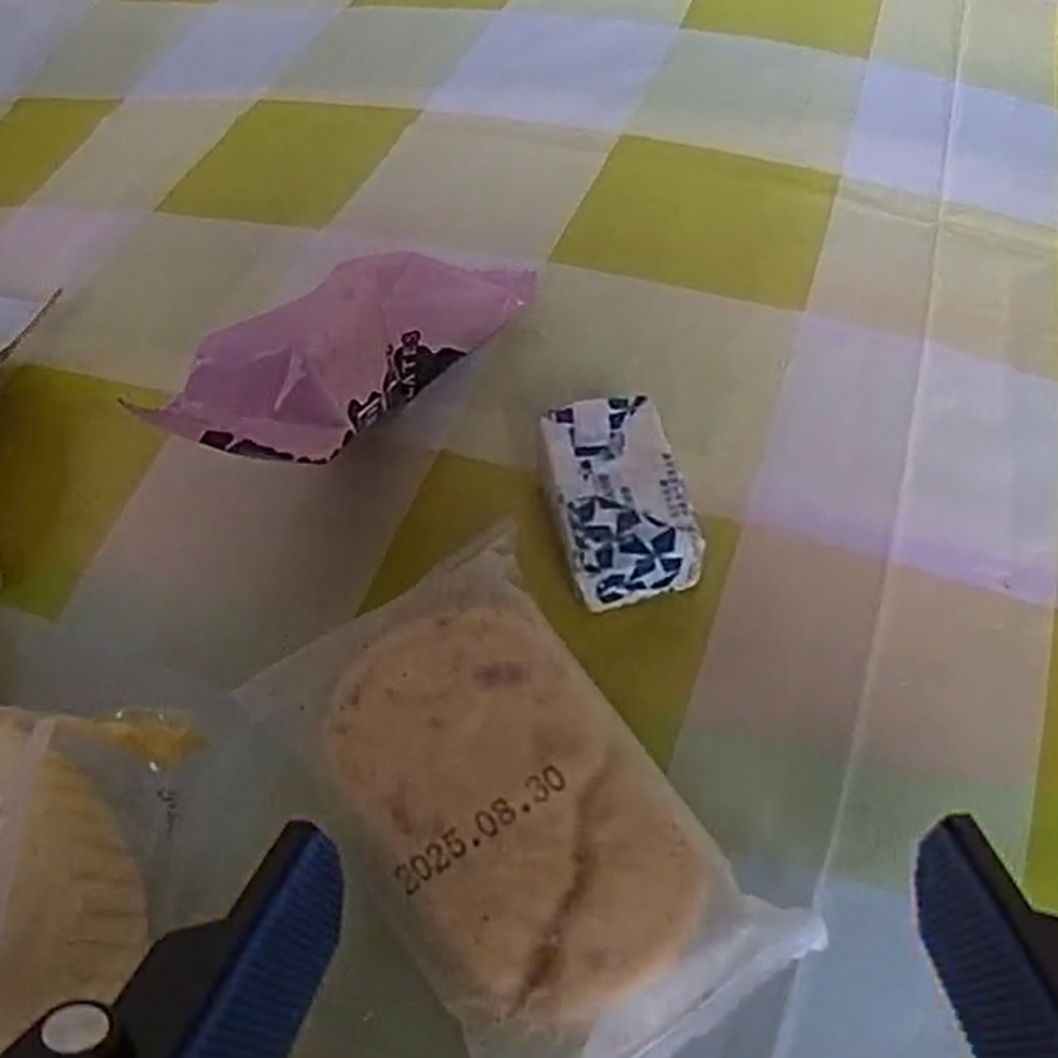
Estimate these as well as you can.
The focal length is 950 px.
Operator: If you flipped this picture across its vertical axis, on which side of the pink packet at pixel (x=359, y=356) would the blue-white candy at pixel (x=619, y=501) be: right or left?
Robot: left
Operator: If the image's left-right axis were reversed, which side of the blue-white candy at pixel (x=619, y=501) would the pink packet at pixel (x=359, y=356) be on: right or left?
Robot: right
